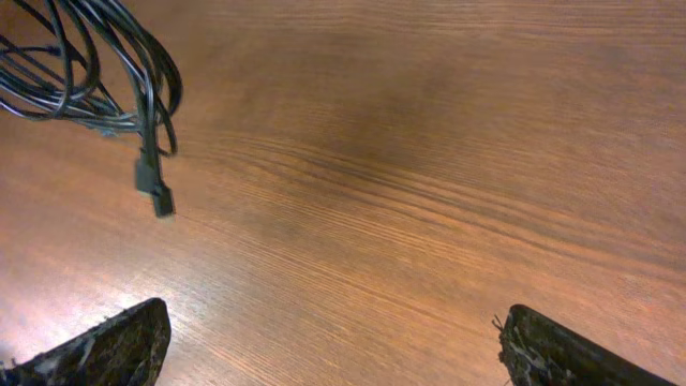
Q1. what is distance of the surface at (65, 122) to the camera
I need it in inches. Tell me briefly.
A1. Approximately 19.5 in.

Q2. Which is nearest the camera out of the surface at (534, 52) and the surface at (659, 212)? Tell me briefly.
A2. Pretty sure it's the surface at (659, 212).

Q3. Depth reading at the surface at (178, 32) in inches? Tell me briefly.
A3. Estimated at 18.2 in.

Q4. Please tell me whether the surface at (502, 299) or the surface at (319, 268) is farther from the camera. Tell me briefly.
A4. The surface at (319, 268) is more distant.

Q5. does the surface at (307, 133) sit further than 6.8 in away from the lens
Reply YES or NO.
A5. YES

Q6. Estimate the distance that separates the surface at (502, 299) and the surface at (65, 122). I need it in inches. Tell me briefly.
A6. I get 23.4 in.

